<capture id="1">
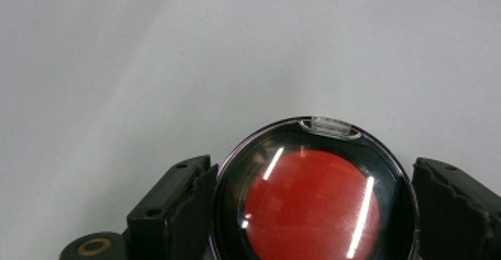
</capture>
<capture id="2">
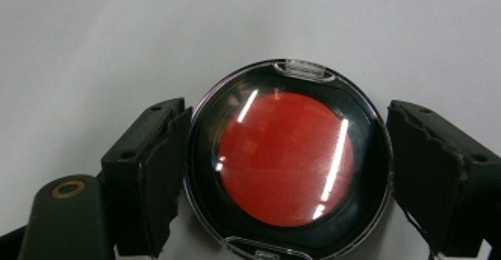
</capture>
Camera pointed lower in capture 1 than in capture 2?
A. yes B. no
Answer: B.
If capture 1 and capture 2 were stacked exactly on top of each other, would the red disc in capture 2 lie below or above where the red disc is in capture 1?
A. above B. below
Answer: A.
